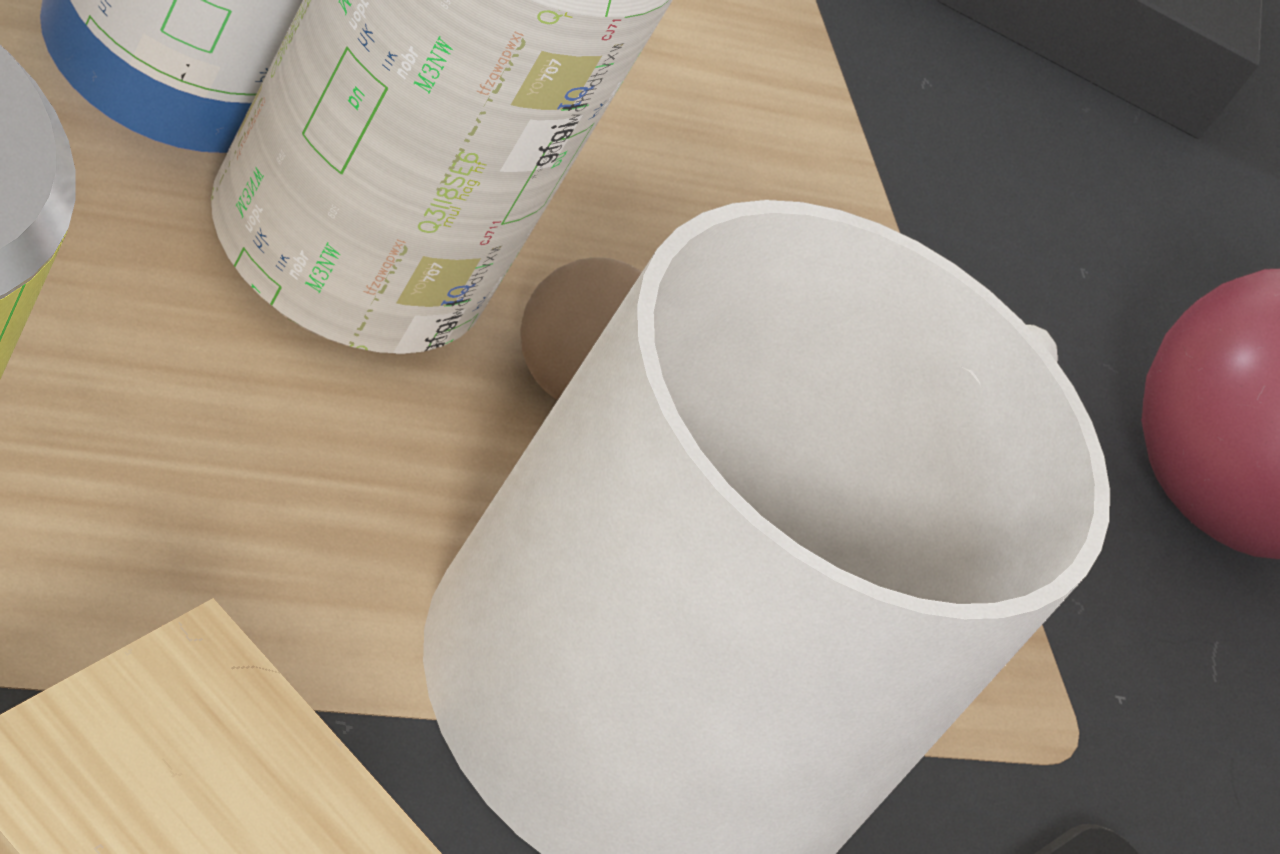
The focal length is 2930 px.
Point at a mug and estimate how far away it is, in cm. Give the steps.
Location: (701, 618)
Opposite edges: (542, 424), (969, 704)
Size in pixels = sqrt((969 - 542)^2 + (704 - 424)^2) = 511 px
True size ≈ 8.8 cm
Distance = focal length * true size / size in pixels = 2930 * 8.8 / 511 = 50.5 cm
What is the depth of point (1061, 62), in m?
0.766
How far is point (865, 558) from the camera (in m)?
0.565
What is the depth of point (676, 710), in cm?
49.0
